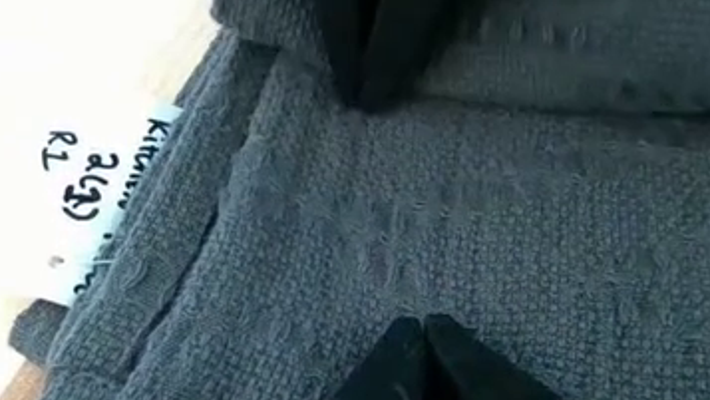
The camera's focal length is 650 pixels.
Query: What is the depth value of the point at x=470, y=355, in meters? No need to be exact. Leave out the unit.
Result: 0.09
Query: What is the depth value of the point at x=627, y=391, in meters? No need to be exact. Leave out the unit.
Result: 0.10
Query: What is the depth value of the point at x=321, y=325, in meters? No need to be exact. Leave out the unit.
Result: 0.12
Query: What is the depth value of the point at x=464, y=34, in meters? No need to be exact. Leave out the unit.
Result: 0.13
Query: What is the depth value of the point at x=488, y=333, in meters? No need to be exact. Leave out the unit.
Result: 0.11
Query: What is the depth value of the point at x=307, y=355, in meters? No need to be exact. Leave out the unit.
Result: 0.11
